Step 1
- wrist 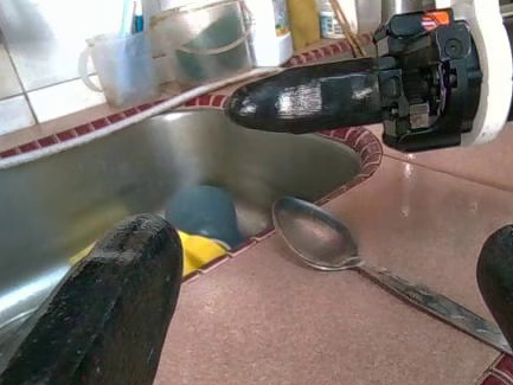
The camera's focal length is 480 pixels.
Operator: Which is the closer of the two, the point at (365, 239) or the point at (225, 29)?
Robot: the point at (365, 239)
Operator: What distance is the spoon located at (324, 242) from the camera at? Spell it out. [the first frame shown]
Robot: ten inches
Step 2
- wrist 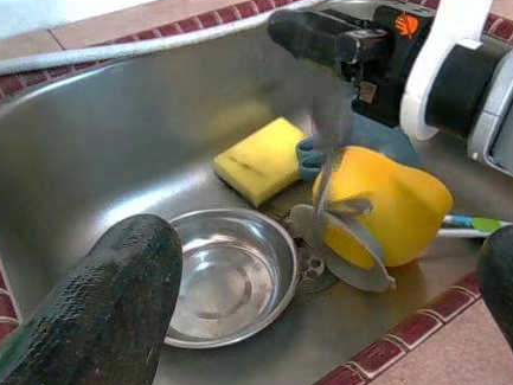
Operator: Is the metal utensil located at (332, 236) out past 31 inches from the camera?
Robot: no
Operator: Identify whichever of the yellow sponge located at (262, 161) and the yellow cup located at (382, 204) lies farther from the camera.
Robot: the yellow sponge
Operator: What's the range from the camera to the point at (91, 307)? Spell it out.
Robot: three inches
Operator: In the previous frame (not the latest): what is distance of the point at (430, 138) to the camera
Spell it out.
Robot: eight inches
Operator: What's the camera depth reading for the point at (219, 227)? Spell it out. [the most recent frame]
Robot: seventeen inches
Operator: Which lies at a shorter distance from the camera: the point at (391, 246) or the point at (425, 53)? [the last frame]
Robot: the point at (425, 53)
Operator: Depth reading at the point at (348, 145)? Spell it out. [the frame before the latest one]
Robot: sixteen inches
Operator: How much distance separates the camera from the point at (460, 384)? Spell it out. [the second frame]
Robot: six inches
